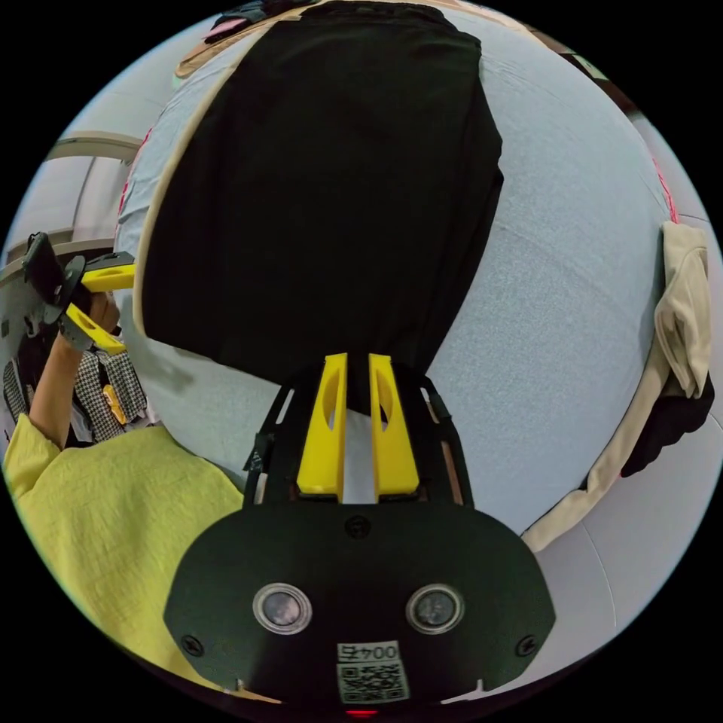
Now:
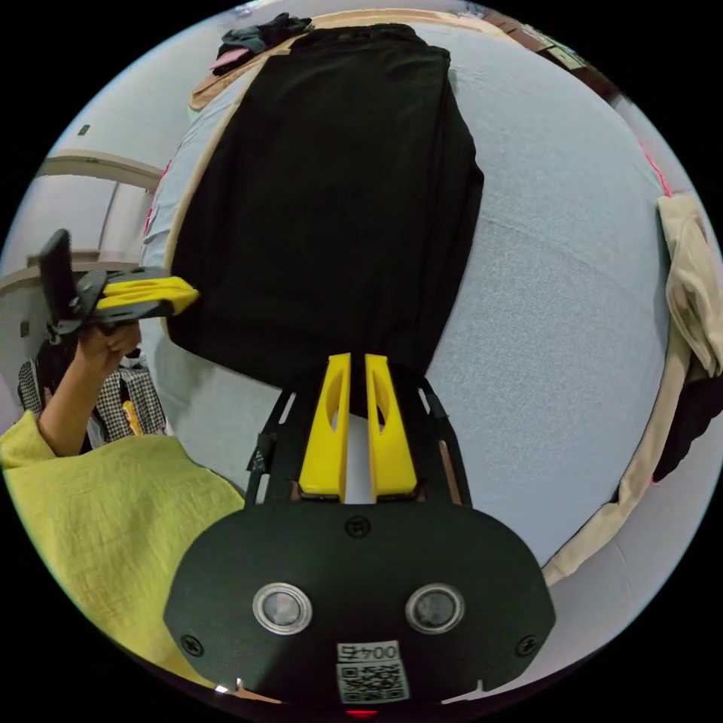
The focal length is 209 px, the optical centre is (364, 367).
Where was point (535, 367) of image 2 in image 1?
[524, 371]
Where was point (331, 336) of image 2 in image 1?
[334, 333]
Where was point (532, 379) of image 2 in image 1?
[520, 381]
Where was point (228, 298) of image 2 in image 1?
[218, 287]
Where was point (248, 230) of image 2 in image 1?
[240, 210]
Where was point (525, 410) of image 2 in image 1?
[510, 408]
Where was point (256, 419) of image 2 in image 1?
[251, 411]
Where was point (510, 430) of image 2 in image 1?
[495, 424]
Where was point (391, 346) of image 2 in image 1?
[396, 346]
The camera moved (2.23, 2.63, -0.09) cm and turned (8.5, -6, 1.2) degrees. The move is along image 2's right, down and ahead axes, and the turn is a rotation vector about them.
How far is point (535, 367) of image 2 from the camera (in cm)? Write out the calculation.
Same point in image 1: (524, 371)
Lens distortion: too large to triangulate
Depth by eye ~ 16.6 cm
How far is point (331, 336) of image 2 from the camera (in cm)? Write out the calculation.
Same point in image 1: (334, 333)
Lens distortion: small
Without the rotation = (334, 333) rotated by (-8.5, 6, -1.2) degrees = (356, 365)
Parallax in y = 365 - 336 = 29 px
Pixels from centre = 365 - 367 = -2 px
Depth = (focal length * move down - pixels from centre * move ahead) / parallax = (209 * 2.63 - (-2) * (-0.09)) / 29 = (549.67 - 0.18) / 29 = 549.49 / 29 = 18.9 cm
